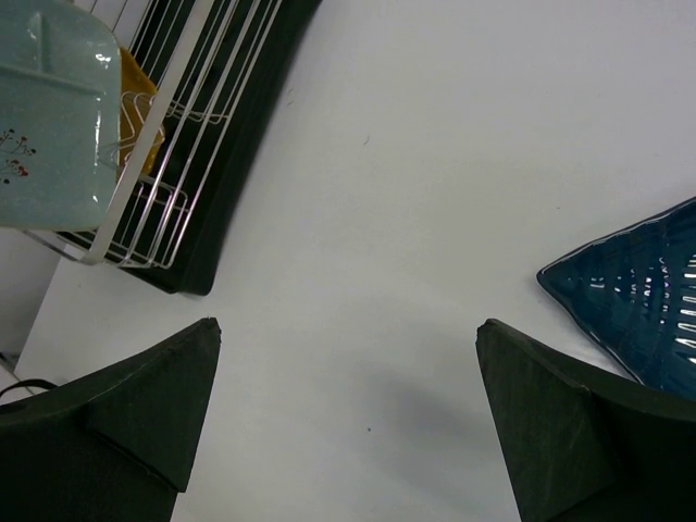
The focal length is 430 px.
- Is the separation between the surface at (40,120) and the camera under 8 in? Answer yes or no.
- No
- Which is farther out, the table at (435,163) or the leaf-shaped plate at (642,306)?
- The table is further.
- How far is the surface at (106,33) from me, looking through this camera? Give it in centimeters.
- It's 41.8 cm away.
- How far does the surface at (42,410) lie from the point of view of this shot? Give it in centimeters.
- Roughly 7.3 cm.
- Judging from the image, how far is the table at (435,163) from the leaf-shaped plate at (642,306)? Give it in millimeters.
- ~195 mm
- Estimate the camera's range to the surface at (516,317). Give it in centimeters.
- I'd estimate 31.4 cm.
